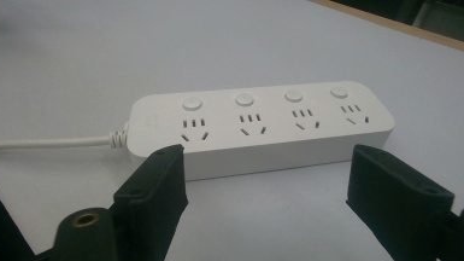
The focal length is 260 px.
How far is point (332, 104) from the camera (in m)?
0.211
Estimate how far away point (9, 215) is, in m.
0.165
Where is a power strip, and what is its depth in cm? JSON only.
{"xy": [252, 129], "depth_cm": 18.4}
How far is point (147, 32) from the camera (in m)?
0.349
